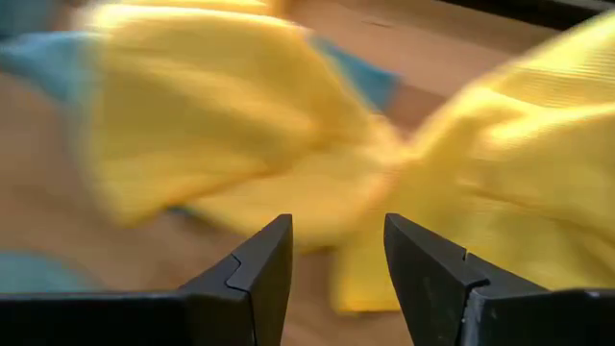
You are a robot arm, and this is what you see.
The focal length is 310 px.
What about the big yellow towel at (237, 135), within 6.7cm of the jaw tips?

no

